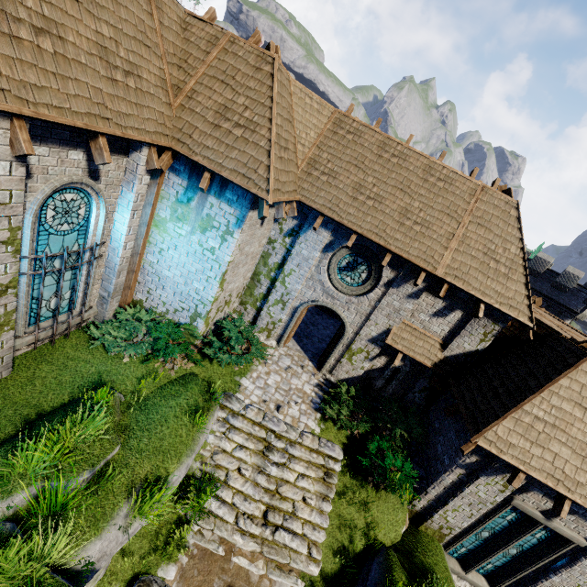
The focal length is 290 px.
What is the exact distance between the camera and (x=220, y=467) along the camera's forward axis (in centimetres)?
873

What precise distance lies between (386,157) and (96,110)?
871 centimetres

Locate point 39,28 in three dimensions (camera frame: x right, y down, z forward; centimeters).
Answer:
(-408, -426, 472)

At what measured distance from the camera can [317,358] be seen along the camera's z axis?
13328 mm

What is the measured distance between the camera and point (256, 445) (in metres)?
9.20

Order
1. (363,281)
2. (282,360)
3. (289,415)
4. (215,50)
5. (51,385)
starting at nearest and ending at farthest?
(51,385) → (215,50) → (289,415) → (363,281) → (282,360)

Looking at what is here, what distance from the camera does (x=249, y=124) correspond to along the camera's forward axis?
7797 mm

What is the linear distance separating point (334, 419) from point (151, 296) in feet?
25.7

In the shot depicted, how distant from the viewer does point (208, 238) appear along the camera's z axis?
874 centimetres

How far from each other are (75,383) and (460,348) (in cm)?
1206

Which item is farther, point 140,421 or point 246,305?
point 246,305

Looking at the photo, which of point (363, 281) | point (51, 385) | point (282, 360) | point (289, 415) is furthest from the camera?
point (282, 360)

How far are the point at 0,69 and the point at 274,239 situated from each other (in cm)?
805

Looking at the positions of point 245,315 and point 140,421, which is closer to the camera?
point 140,421

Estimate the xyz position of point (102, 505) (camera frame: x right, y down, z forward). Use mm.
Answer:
(-3757, 4171, 5766)

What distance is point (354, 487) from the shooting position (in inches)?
381

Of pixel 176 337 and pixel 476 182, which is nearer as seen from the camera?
pixel 176 337

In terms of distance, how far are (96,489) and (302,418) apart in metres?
6.16

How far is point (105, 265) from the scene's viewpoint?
27.9ft

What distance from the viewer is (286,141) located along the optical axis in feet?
29.7

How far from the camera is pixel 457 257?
32.3ft

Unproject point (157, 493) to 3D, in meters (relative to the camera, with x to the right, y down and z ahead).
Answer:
(-2.88, 4.23, 6.20)

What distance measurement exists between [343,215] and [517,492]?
10000 mm
